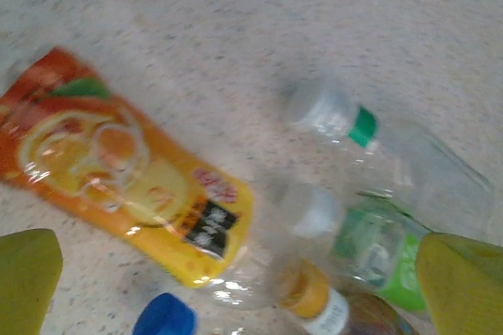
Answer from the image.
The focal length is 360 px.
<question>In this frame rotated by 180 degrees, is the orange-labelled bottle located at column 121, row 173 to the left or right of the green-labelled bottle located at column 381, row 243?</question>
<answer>Right.</answer>
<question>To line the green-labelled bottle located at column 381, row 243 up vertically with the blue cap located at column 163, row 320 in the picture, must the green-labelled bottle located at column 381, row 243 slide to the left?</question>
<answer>Yes.</answer>
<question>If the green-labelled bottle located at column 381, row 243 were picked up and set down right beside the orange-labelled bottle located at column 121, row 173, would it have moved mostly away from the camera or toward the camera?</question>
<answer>Toward the camera.</answer>
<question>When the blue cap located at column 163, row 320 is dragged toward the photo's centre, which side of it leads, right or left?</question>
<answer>Right.</answer>
